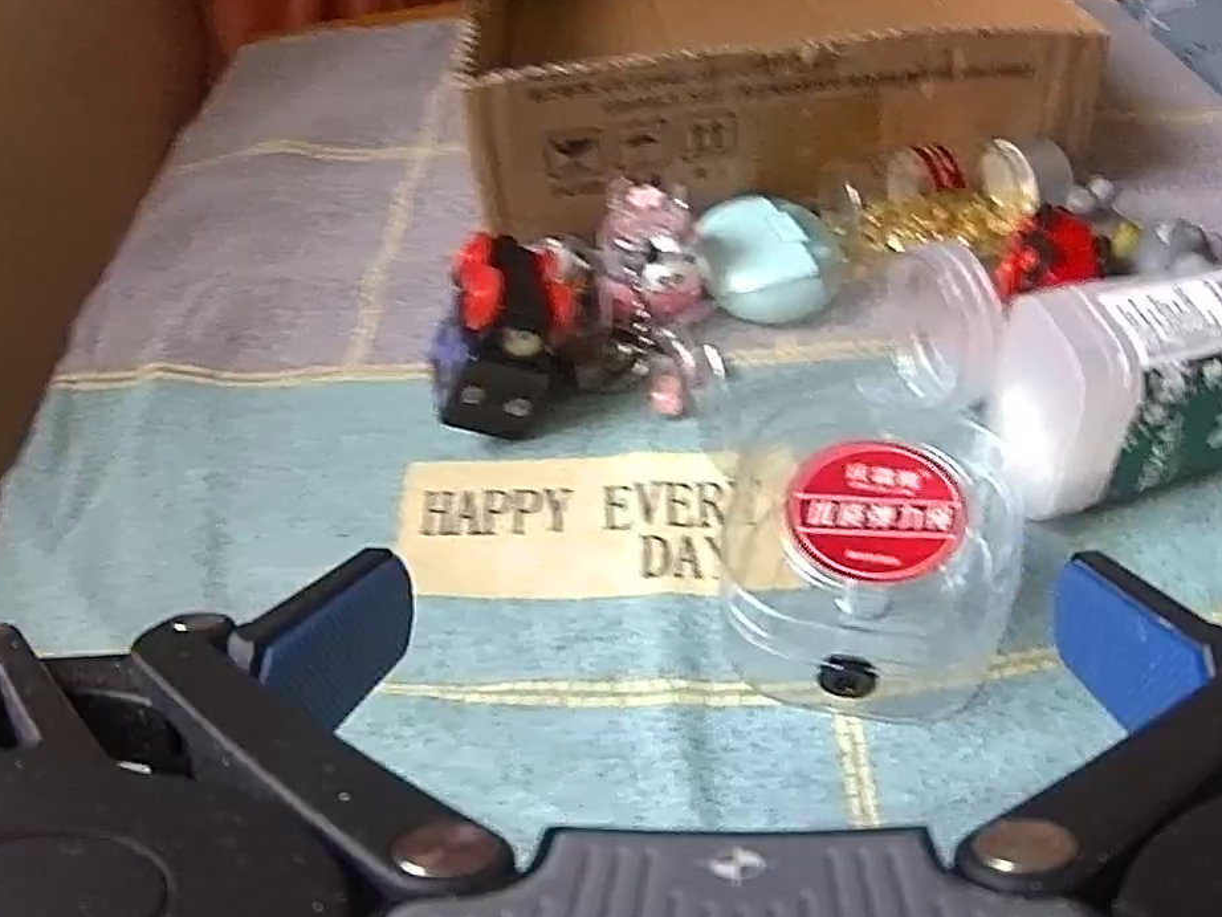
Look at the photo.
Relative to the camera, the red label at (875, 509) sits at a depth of 233 mm.
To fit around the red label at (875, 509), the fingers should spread 44 mm.
